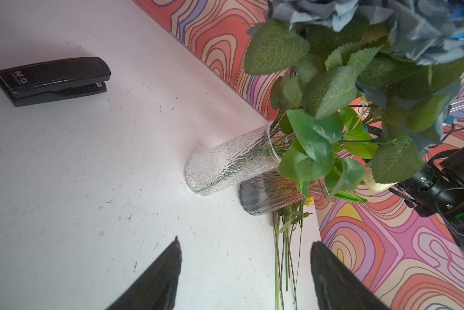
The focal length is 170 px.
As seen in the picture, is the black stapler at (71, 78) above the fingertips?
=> Yes.
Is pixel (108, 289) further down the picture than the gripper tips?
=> Yes.
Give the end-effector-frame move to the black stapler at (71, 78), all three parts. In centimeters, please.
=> 21.8 cm to the left, 6.8 cm up and 17.1 cm forward, gripper frame.
